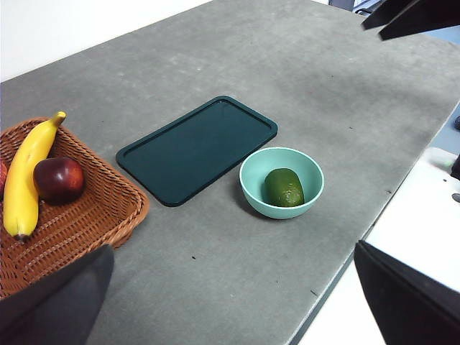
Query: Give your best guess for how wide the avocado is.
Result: 5.0 centimeters
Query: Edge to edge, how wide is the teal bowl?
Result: 11.7 centimeters
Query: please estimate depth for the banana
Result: 44.3 centimeters
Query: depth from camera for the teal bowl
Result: 50.4 centimeters
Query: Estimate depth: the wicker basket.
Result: 46.4 centimeters
